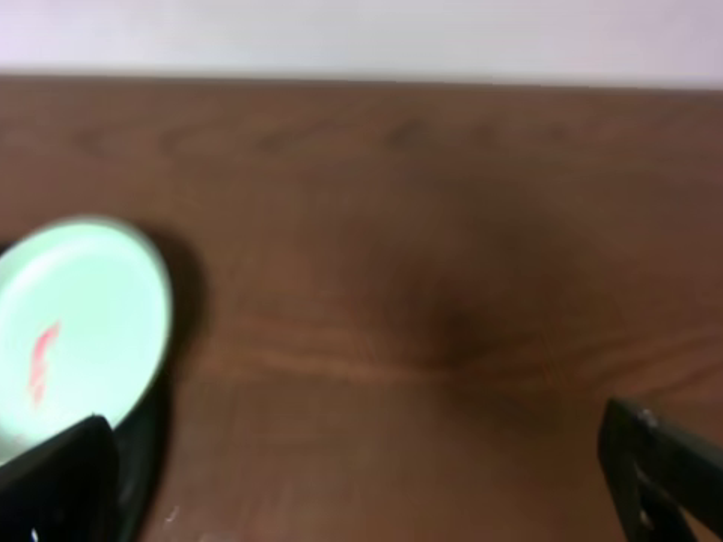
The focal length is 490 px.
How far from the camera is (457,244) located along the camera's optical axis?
1.439 ft

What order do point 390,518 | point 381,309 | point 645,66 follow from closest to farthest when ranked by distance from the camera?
point 390,518, point 381,309, point 645,66

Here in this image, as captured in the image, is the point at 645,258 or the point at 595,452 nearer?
the point at 595,452

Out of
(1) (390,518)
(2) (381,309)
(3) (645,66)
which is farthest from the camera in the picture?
(3) (645,66)

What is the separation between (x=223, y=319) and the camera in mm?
405

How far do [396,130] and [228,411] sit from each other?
318 mm

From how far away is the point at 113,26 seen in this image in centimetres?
51.9

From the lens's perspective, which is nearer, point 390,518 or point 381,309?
point 390,518

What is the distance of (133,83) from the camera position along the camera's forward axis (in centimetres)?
54.3

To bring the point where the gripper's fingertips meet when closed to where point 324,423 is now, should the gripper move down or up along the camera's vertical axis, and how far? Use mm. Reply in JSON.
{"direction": "down", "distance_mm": 80}

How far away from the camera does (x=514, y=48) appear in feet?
1.74

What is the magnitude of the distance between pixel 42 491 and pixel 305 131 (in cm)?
46.9

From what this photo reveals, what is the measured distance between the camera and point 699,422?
36.4cm

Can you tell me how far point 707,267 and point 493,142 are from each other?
0.22 metres

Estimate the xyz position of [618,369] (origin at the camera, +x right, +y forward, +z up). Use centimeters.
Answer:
(19.8, 38.4, -7.6)

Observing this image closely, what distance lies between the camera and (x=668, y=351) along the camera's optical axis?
0.39m

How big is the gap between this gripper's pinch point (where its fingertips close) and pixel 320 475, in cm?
27.7

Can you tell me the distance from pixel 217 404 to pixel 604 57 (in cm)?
52.7

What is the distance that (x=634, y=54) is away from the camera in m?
0.53

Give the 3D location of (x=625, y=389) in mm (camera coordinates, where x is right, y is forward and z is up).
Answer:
(200, 376, -90)

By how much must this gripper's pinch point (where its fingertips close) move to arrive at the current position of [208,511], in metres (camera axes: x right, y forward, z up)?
(-0.103, 0.241, -0.133)

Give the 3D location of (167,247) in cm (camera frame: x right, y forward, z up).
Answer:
(-17.7, 44.0, 2.1)

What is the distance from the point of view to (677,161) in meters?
0.48

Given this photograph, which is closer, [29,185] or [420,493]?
[420,493]

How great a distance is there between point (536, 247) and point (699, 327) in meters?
0.14

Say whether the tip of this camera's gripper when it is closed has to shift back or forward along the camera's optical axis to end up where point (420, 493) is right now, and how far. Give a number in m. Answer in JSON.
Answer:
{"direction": "forward", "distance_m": 0.247}

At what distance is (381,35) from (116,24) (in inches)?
11.40
